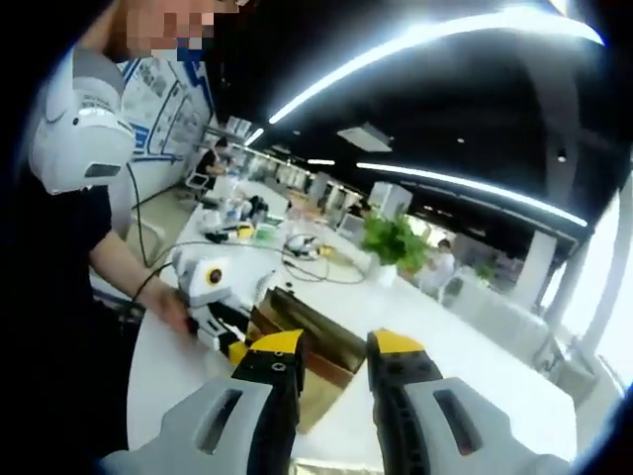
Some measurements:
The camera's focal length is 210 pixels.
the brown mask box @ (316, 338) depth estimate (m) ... 0.178
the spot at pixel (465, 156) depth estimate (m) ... 2.965
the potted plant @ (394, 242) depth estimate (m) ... 0.888
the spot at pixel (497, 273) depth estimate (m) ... 3.806
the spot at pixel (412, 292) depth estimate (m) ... 1.076
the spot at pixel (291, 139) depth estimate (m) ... 5.339
